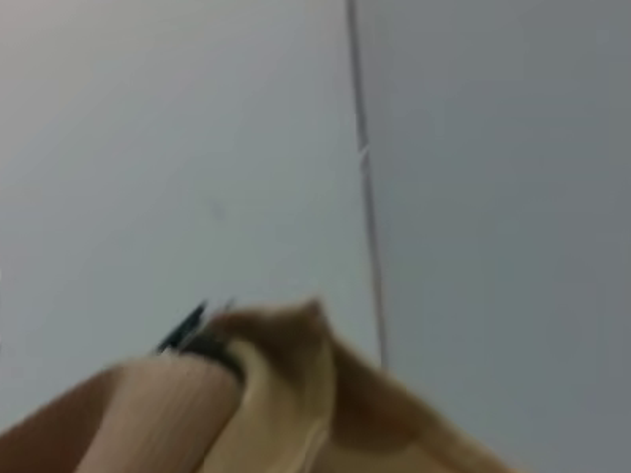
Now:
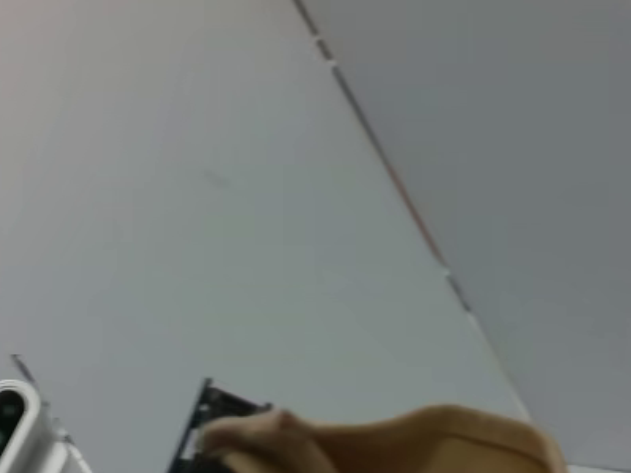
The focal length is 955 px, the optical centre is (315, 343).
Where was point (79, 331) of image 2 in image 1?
[19, 292]
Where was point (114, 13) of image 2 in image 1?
[181, 23]
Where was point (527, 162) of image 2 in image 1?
[504, 306]
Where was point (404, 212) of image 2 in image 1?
[367, 316]
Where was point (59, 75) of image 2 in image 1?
[107, 53]
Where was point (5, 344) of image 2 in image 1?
out of view
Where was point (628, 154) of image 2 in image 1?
[603, 329]
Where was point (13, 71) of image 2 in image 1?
[66, 31]
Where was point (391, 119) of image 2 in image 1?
[391, 225]
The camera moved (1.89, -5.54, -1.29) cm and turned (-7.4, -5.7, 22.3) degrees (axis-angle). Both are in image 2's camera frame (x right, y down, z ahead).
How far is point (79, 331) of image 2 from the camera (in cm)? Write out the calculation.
Match in image 1: (19, 292)
Lens distortion: small
Corrected for the turn = (19, 292) rotated by (7.4, 5.7, -22.3) degrees = (96, 270)
Parallax in y = 270 − 331 = -61 px
Pixels from centre = 270 − 343 = -73 px
Depth = (focal length × move down − pixels from centre × move ahead) ÷ parallax = (955 × (-5.54) − (-73) × (-1.29)) ÷ (-61) = (-5290.7 − 94.17) ÷ (-61) = -5384.87 ÷ (-61) = 88.3 cm
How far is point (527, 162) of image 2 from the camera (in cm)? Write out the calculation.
Match in image 1: (504, 306)
Lens distortion: small
Corrected for the turn = (504, 306) rotated by (7.4, 5.7, -22.3) degrees = (553, 91)
Parallax in y = 91 − 162 = -71 px
Pixels from centre = 91 − 343 = -252 px
Depth = (focal length × move down − pixels from centre × move ahead) ÷ parallax = (955 × (-5.54) − (-252) × (-1.29)) ÷ (-71) = (-5290.7 − 325.08) ÷ (-71) = -5615.78 ÷ (-71) = 79.1 cm
